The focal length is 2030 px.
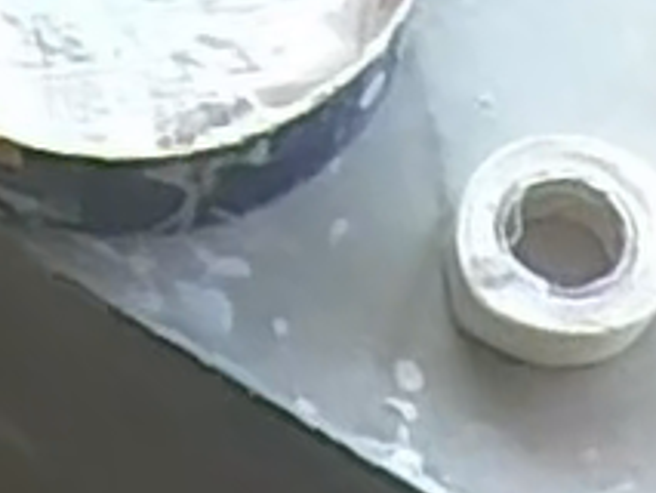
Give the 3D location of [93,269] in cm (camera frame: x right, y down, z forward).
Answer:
(-5.7, 0.6, 49.4)

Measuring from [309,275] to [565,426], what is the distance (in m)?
0.071

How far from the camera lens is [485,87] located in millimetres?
527

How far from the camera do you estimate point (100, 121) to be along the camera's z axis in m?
0.500

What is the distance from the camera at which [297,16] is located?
521 millimetres

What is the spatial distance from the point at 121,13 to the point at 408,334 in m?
0.112

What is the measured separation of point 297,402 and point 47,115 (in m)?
0.095

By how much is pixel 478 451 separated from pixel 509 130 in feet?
0.291

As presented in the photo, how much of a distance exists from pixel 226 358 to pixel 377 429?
0.040m

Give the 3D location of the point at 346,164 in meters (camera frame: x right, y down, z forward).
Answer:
(0.005, -0.021, 0.512)

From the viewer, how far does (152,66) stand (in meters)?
0.512

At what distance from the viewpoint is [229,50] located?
516 mm

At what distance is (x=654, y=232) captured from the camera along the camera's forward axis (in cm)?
48.6

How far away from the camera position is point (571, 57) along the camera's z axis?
0.533 meters

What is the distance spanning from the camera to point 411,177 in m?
0.510

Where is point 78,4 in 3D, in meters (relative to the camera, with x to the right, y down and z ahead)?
(-0.065, -0.063, 0.522)

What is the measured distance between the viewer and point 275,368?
486 mm
